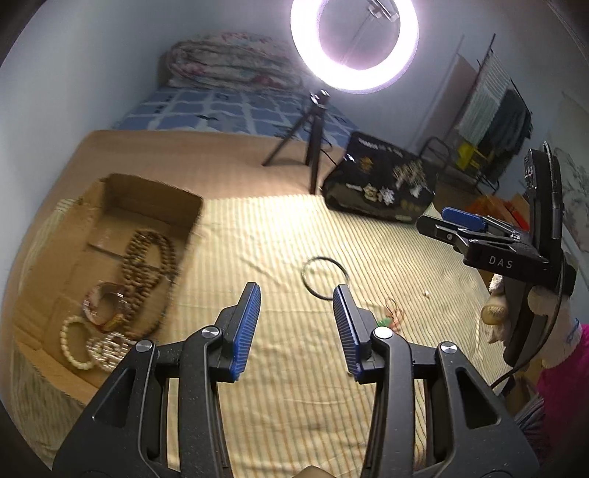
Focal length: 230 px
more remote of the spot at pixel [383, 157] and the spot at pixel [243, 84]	The spot at pixel [243, 84].
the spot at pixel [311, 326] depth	25 cm.
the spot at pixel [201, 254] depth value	28 cm.
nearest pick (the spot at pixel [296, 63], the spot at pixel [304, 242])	The spot at pixel [304, 242].
